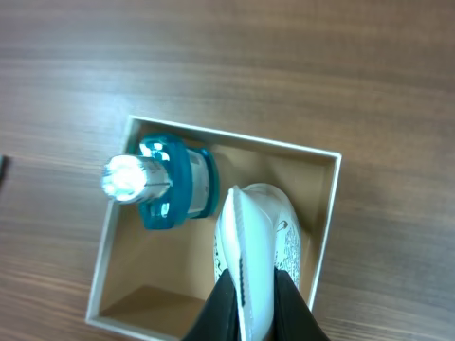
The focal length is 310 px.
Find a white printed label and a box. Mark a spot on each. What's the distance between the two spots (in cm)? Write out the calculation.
White printed label: at (196, 159), depth ≈ 28.0 cm
Box: at (154, 268), depth ≈ 36.2 cm
Difference across the image ≈ 14.3 cm
Depth difference = 36.2 − 28.0 = 8.2 cm
Straight-line distance = √(difference across the image² + depth difference²) = √(14.3² + 8.2²) = 16.5 cm
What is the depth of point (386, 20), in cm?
35.6
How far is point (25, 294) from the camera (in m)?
0.379
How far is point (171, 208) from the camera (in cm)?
23.0
